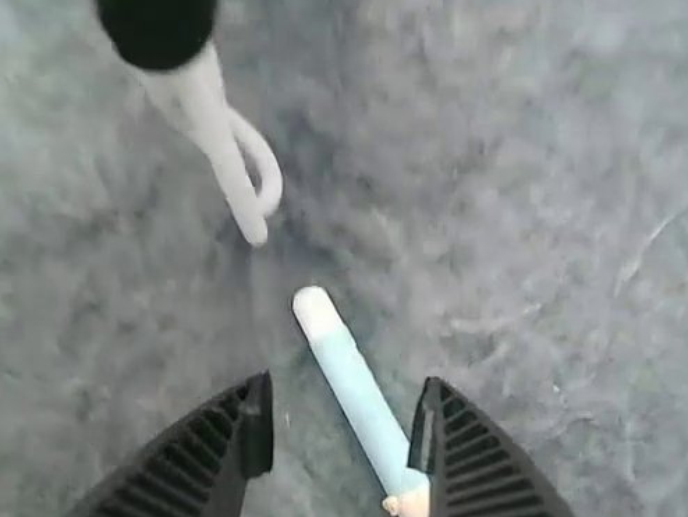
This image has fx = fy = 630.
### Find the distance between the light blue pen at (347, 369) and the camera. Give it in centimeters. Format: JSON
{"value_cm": 17.7}

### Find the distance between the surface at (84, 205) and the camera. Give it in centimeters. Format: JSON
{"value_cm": 18.7}

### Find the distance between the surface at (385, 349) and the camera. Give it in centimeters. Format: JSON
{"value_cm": 18.8}

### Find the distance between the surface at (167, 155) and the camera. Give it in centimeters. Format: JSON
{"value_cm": 19.5}

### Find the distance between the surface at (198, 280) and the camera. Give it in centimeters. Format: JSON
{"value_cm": 18.6}

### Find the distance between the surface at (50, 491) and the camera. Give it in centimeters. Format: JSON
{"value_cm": 16.4}

